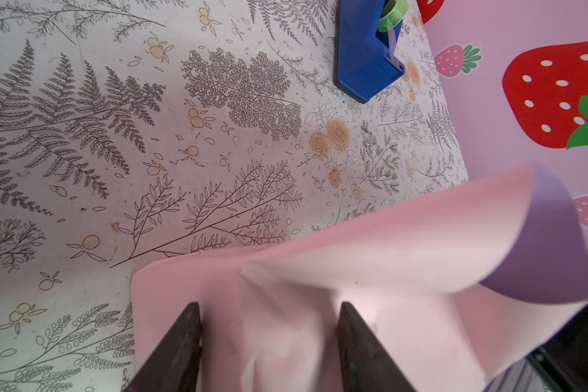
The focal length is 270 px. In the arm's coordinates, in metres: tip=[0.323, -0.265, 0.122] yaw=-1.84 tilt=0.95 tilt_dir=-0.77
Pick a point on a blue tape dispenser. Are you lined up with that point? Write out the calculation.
Blue tape dispenser: at (371, 3)
Spot straight below the gripper: (268, 319)
Gap right in the image: about 0.194 m
Gap up in the image: about 0.304 m
Image right, in the arm's axes = (cos(yaw), sin(yaw)) = (cos(-1.84), sin(-1.84)) = (-0.266, -0.964)
Image up, in the arm's axes = (-sin(yaw), cos(yaw)) = (0.964, -0.266)
Move = gap right * image right + gap up * image up = 0.194 * (-0.266, -0.964) + 0.304 * (0.964, -0.266) = (0.241, -0.268) m
New position = tip + move = (0.323, -0.265) + (0.241, -0.268) = (0.564, -0.533) m
Length of the move = sqrt(0.241^2 + (-0.268)^2) = 0.360 m
Lined up (within 0.02 m)? 0.360 >= 0.02, so no
